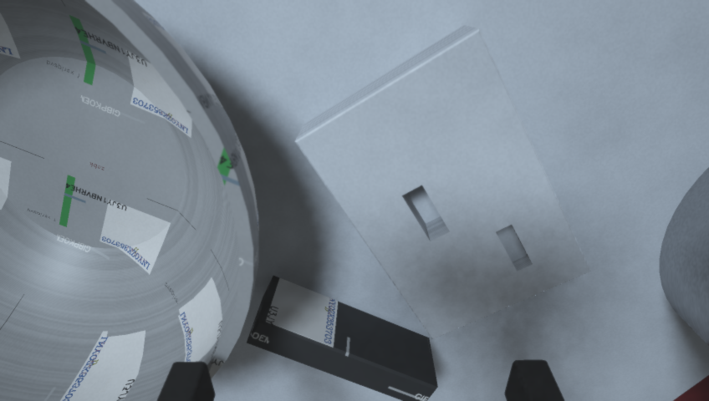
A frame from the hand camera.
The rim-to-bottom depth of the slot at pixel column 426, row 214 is 11 mm.
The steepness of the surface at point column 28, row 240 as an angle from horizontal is 37°.
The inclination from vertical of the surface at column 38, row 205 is 90°.
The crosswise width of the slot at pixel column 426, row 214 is 7 mm.
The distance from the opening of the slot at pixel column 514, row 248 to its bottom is 5 mm.
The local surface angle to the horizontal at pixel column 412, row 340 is 90°.
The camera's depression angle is 65°.
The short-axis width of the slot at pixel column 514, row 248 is 5 mm.
